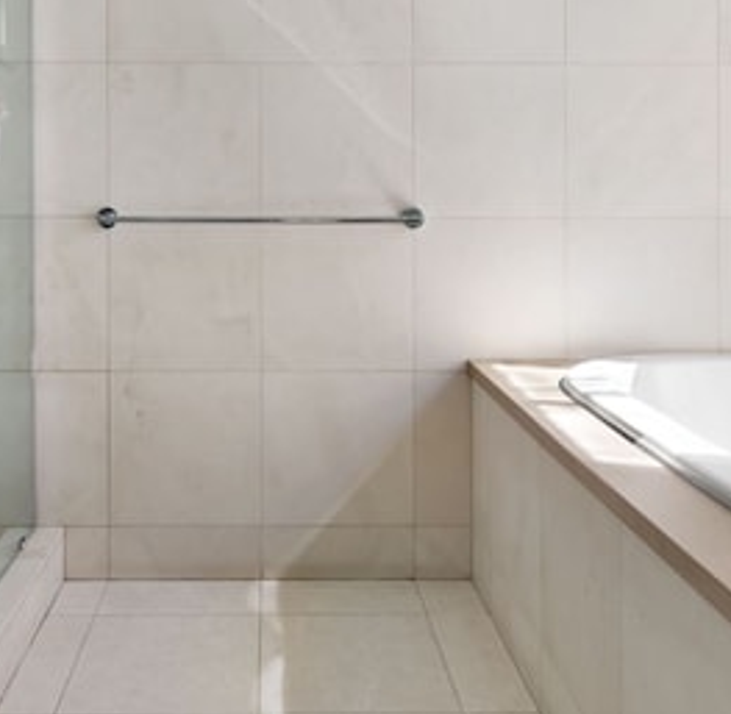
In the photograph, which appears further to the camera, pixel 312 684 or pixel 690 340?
pixel 690 340

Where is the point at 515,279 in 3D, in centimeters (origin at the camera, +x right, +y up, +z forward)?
(34, 19, 238)

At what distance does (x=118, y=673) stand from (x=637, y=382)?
3.85 ft

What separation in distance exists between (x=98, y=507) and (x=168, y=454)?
0.66 ft

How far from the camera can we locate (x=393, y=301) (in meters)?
2.36

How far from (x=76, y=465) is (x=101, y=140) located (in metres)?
0.74

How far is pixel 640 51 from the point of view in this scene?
7.62ft

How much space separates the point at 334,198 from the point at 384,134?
184 millimetres

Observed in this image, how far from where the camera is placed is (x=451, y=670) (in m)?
2.03

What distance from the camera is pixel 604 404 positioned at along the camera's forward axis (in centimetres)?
183

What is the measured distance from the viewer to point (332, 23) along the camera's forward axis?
224 cm

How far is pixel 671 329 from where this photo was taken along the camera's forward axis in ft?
7.98

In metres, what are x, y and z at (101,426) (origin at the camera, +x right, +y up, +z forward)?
(-0.60, -0.15, 2.35)

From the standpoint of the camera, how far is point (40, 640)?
2108 mm

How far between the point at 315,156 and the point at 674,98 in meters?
0.83

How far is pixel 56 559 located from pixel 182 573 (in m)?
0.28

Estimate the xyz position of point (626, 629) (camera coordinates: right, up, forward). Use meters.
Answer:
(0.34, -0.35, 1.44)

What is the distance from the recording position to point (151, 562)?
2409 millimetres

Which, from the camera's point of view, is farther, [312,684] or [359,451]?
[359,451]

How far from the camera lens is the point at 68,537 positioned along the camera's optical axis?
2394mm
